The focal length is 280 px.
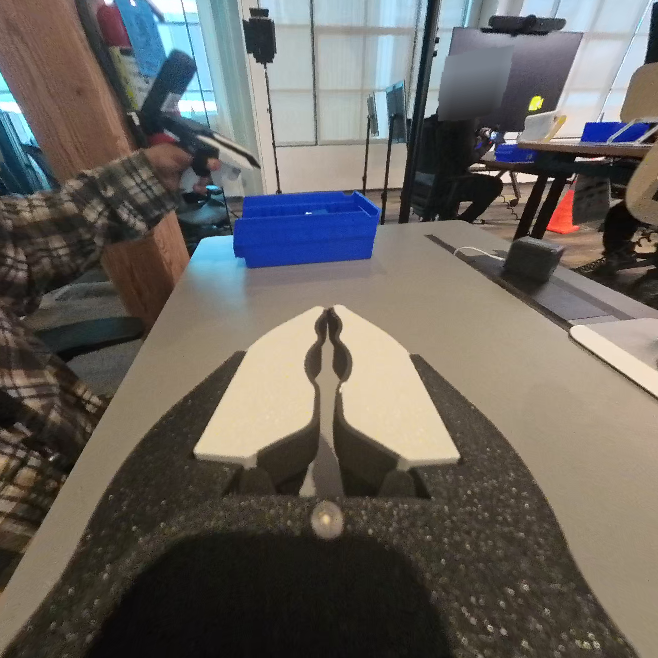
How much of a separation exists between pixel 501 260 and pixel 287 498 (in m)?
0.65

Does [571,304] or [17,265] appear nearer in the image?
[17,265]

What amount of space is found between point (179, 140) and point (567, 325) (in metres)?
0.65

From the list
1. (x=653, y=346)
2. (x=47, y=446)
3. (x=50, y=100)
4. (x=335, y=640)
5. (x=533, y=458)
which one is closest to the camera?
(x=335, y=640)

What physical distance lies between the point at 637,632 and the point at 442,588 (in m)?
0.23

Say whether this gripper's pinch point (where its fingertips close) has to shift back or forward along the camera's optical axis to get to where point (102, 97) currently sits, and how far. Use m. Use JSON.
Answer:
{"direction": "forward", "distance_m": 0.423}

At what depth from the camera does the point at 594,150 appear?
1.42 metres

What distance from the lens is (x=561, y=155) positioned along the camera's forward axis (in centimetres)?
171.4

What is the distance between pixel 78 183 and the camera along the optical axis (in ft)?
1.35

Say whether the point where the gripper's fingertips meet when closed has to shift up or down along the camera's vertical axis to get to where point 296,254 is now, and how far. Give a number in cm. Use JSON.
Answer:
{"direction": "up", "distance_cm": 14.4}

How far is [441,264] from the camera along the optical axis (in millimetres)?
579

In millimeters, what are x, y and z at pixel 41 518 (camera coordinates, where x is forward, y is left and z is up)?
(236, 245, -162)

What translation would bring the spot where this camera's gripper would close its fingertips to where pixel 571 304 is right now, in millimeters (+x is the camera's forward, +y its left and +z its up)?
(299, -389, 31)

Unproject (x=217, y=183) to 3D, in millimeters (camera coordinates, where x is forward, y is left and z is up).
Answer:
(471, 191, 248)

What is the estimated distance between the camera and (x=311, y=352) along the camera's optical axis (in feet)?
0.31

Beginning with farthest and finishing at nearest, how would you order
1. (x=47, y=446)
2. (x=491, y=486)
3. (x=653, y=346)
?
(x=653, y=346), (x=47, y=446), (x=491, y=486)

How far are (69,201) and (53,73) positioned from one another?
1.185 feet

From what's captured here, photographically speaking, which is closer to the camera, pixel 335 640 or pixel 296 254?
pixel 335 640

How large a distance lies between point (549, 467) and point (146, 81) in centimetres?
92.5

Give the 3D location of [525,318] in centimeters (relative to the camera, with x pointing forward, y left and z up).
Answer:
(41.1, -29.2, 1.6)

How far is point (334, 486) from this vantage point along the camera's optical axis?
0.22 m

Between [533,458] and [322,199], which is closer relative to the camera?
[533,458]

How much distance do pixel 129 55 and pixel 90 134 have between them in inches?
6.94

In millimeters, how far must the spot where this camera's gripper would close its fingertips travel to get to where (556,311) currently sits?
448

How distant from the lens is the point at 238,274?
55.2 cm

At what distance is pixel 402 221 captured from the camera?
1397 mm

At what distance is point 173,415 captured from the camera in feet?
0.24
